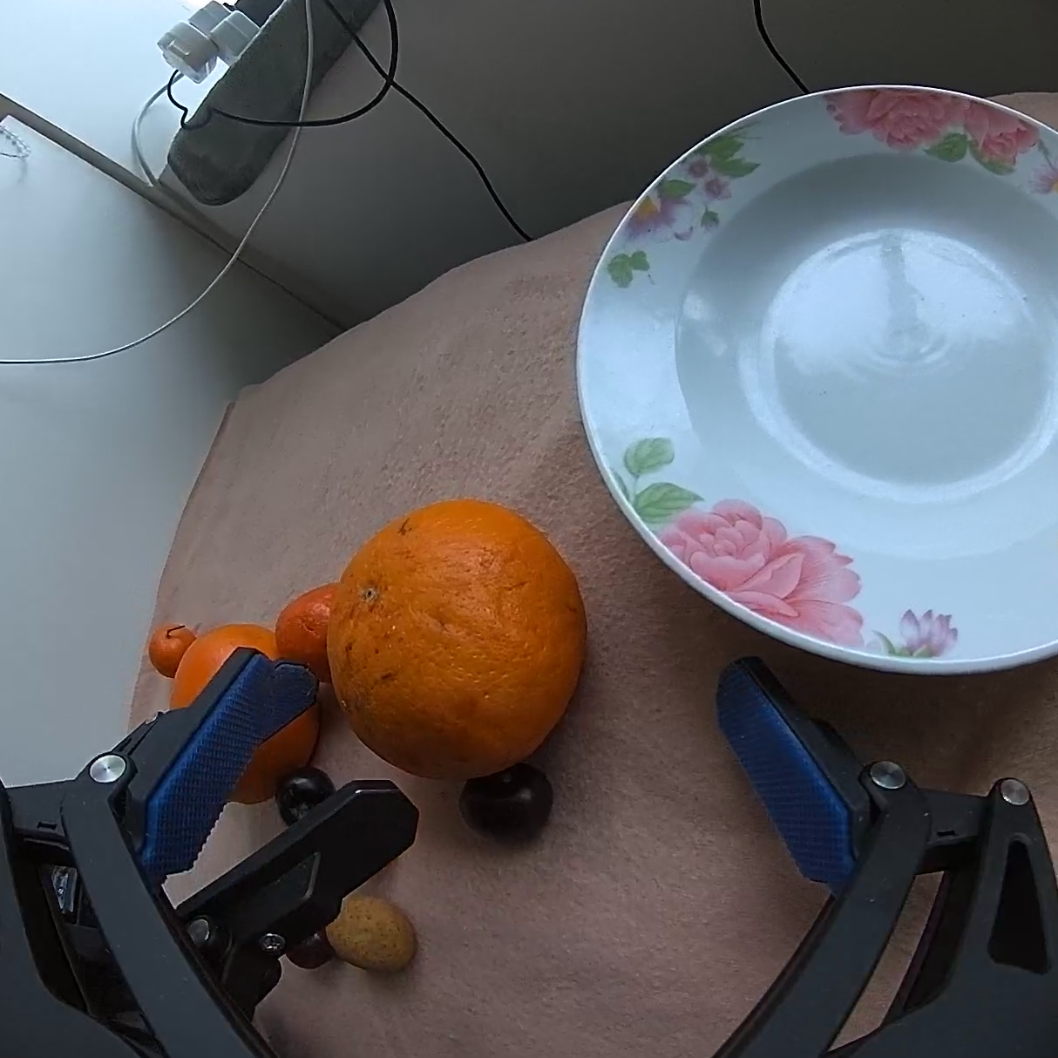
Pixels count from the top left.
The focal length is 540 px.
Input: the large orange at pixel (456,629) how wide
[mm] Tell me briefly.
Output: Around 62mm, I'd say.
Input: How much distance separates the camera from the flowered plate at pixel (882,362)? [mm] Tell me briefly.
Output: Looks like 110mm.
